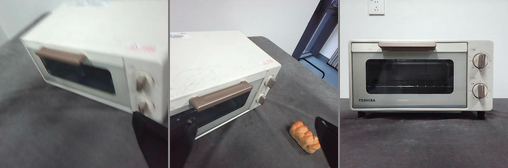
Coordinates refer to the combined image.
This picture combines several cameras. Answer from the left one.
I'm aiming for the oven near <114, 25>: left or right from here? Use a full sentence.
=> Relative to the gripper, the oven near <114, 25> is on the right.
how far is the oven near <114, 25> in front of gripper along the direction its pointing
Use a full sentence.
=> For the fingertips to be even with the oven near <114, 25>, the arm must advance 294 mm.
